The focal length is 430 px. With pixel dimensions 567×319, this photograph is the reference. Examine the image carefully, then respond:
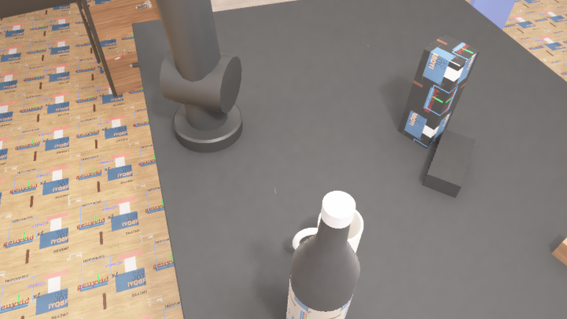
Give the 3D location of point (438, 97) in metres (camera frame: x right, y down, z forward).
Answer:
(0.280, -0.112, 0.771)

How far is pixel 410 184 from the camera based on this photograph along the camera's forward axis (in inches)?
31.35

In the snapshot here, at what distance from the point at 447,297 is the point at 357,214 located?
0.189 metres

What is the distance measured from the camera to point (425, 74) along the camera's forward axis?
30.12 inches

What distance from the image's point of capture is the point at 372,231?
72.5 centimetres

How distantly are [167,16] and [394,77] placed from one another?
585 millimetres

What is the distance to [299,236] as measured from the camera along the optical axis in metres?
0.629

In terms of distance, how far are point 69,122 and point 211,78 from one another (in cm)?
142.7

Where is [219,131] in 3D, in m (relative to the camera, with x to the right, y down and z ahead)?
(-0.123, -0.054, 0.823)

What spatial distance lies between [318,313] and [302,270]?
6.4 cm

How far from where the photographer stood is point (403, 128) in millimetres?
872

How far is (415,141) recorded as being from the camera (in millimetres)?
867

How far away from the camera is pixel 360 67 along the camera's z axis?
1.033m

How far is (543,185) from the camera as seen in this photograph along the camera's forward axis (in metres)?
0.806

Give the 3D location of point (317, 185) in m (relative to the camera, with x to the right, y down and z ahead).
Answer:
(0.062, 0.049, 0.787)

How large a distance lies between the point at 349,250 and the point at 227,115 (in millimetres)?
485

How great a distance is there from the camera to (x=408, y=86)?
0.990m
